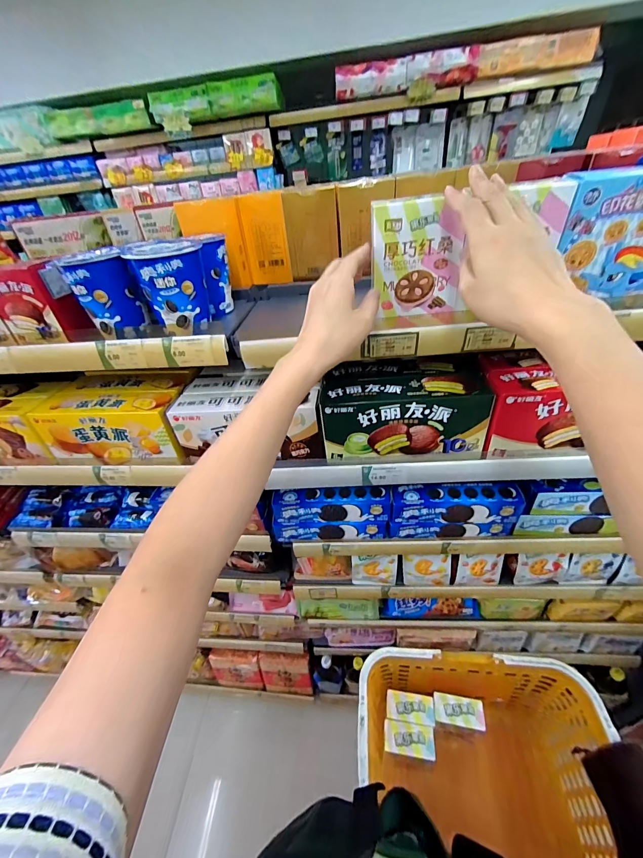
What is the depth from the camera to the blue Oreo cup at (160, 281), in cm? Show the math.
Opposite edges: (175, 241), (175, 333)
Actual size across the line of sight ~ 12.6 cm
Apparent size = 333 - 241 = 92 px
Focal length ~ 320 px
Distance = focal length * actual size / apparent size = 320 * 12.6 / 92 = 43.8 cm
